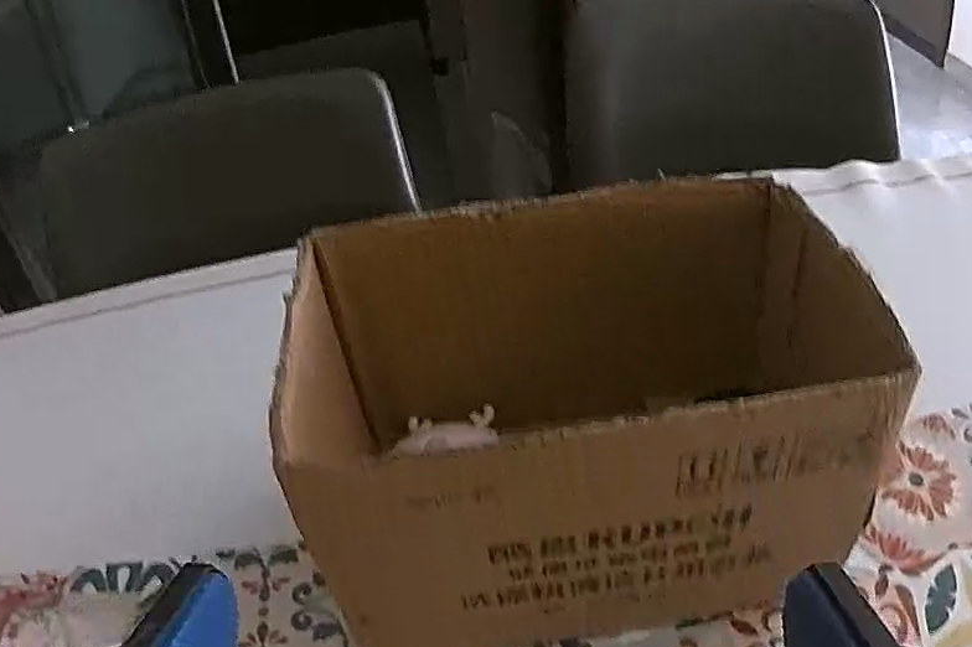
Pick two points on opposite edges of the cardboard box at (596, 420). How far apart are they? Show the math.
Actual span ≈ 19.9 cm
Edge pixels: (565, 197), (625, 627)
Apparent span = √((625 - 565)² + (627 - 197)²) = 434 px
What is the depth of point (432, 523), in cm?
26.6
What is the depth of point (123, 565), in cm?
40.0
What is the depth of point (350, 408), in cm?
39.0
